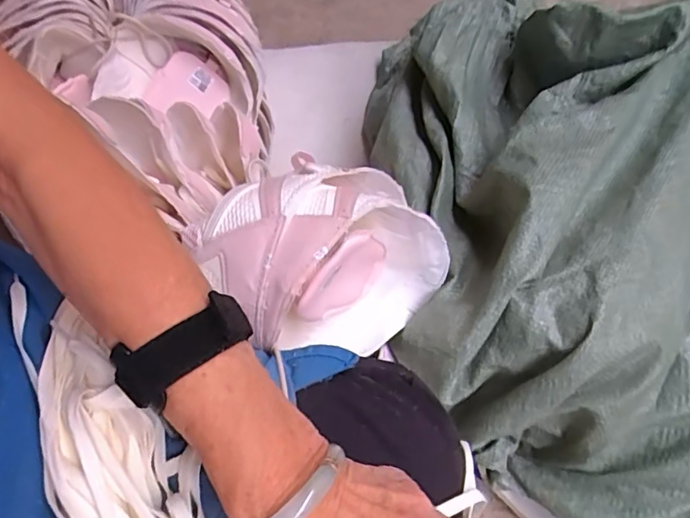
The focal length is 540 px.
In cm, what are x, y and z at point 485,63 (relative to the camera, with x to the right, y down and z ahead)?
(19.1, -26.6, 74.3)

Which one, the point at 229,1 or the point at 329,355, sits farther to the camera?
the point at 229,1

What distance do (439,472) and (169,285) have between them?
20.9cm

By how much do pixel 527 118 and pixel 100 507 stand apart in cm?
52.9

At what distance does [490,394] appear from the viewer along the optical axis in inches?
20.33

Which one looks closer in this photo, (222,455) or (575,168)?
(222,455)

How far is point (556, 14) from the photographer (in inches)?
25.44

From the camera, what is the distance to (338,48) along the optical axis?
0.96 meters

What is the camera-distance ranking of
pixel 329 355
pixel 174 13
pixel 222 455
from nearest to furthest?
pixel 222 455, pixel 329 355, pixel 174 13

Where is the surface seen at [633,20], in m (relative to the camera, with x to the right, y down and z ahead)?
(0.318, -0.264, 0.610)

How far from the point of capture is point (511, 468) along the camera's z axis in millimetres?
603

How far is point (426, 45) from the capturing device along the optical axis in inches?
27.82

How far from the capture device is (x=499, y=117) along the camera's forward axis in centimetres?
71.9

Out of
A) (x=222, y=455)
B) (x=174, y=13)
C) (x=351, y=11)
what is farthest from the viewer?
(x=351, y=11)

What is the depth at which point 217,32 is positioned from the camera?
24.92 inches

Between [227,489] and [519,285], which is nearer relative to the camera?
[227,489]

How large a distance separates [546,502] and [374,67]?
0.73 meters

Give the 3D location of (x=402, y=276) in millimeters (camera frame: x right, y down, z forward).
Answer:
(56, 17, 533)

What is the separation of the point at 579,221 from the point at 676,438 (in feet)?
0.72

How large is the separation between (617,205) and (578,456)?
9.73 inches

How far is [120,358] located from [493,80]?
65.2 centimetres

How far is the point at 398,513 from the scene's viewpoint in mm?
252

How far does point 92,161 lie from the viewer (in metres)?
0.24
